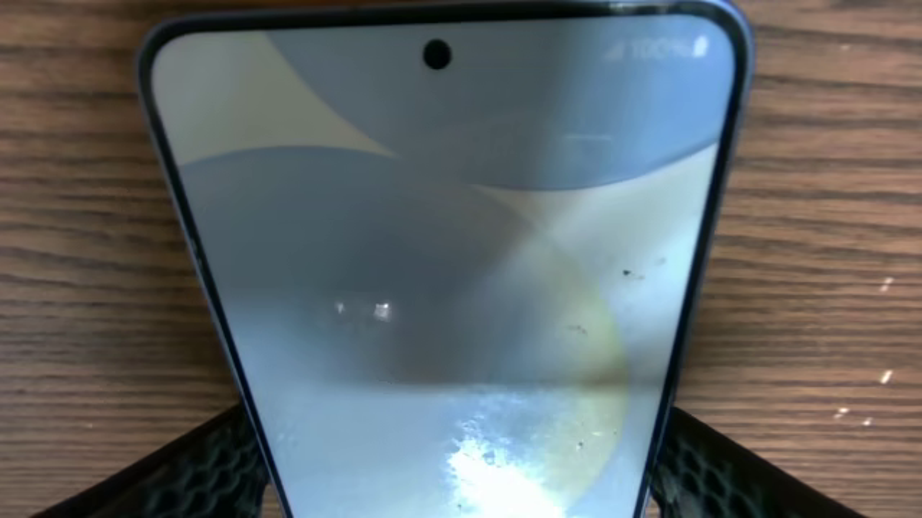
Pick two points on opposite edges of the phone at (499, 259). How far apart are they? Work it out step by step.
Real size: about 7.1 cm
Edge pixels: (195, 259), (705, 259)
Apparent size = 705 - 195 = 510 px
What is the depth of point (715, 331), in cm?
8.7
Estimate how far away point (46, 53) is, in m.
0.066
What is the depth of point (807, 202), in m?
0.075
